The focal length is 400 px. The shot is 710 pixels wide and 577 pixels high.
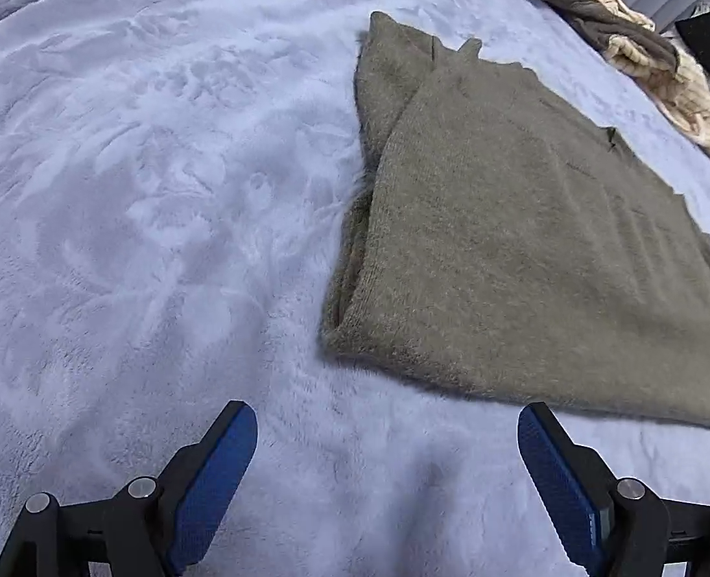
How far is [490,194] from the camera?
0.213m

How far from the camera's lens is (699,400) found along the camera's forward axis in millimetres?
210

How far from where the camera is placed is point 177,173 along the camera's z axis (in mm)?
156

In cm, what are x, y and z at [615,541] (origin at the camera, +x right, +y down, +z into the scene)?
(4.9, 4.9, 5.3)

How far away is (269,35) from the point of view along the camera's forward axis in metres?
0.216

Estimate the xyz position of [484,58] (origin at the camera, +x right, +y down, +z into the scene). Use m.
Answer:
(0.117, -0.217, 0.316)

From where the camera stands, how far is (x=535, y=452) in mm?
93

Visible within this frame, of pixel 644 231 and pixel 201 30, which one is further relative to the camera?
pixel 644 231

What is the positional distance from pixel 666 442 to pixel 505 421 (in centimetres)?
15.1

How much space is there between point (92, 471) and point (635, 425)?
27.2cm

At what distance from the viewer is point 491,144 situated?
23.5 centimetres

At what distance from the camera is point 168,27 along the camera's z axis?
189 millimetres

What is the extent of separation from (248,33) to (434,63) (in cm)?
12.9

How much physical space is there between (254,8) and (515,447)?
0.312 m

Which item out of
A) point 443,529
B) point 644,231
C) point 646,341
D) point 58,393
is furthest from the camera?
point 644,231

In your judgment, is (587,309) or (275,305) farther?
(587,309)

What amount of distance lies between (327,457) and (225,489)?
0.049 metres

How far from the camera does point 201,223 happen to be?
15.1 cm

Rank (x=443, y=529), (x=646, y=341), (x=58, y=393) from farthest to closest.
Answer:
(x=646, y=341)
(x=443, y=529)
(x=58, y=393)

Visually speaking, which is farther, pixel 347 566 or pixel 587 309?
pixel 587 309

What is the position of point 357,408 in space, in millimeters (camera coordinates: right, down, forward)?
(1, 44, 141)

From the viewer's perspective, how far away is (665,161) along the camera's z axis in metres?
0.388
